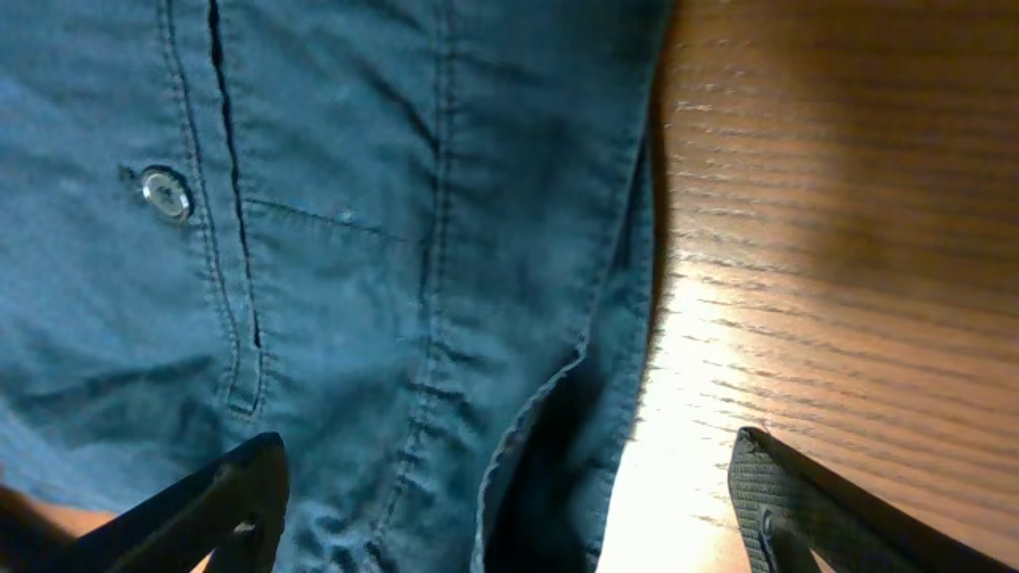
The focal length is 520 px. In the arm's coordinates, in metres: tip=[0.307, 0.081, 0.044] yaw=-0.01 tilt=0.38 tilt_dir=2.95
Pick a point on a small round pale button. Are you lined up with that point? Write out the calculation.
Small round pale button: pixel (164, 191)
Spot straight below the gripper: (570, 359)
Offset right in the image ≈ -0.125 m
Offset up in the image ≈ 0.037 m
Image right, in the arm's axes = (cos(yaw), sin(yaw)) = (cos(-0.01), sin(-0.01)) = (1.000, -0.010)
Image up, in the arm's axes = (-sin(yaw), cos(yaw)) = (0.010, 1.000)
Move = offset right * image right + offset up * image up = -0.125 * (1.000, -0.010) + 0.037 * (0.010, 1.000) = (-0.125, 0.038) m
New position = tip + move = (0.307, 0.081) + (-0.125, 0.038) = (0.182, 0.119) m
Distance to move = sqrt((-0.125)^2 + 0.038^2) = 0.131 m
Lined up (within 0.02 m)? 0.131 >= 0.02, so no
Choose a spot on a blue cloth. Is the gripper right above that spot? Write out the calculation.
Blue cloth: pixel (384, 307)
Spot straight below the gripper: (570, 359)
Offset right in the image ≈ -0.052 m
Offset up in the image ≈ 0.008 m
Image right, in the arm's axes = (cos(yaw), sin(yaw)) = (cos(-0.01), sin(-0.01)) = (1.000, -0.010)
Image up, in the arm's axes = (-sin(yaw), cos(yaw)) = (0.010, 1.000)
Move = offset right * image right + offset up * image up = -0.052 * (1.000, -0.010) + 0.008 * (0.010, 1.000) = (-0.052, 0.009) m
New position = tip + move = (0.307, 0.081) + (-0.052, 0.009) = (0.255, 0.090) m
Distance to move = sqrt((-0.052)^2 + 0.009^2) = 0.053 m
Lined up (within 0.02 m)? 0.053 >= 0.02, so no
